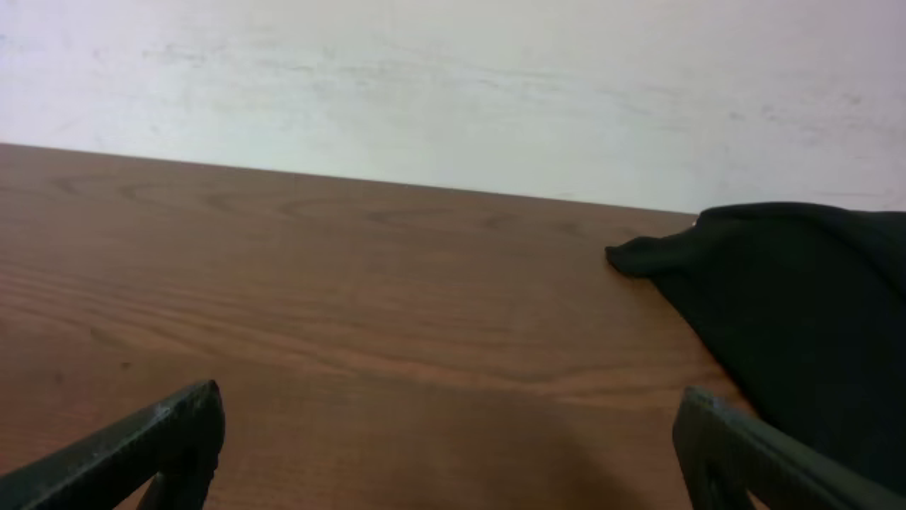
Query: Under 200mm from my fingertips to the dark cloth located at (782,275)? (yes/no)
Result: no
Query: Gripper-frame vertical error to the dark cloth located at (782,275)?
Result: 95mm down
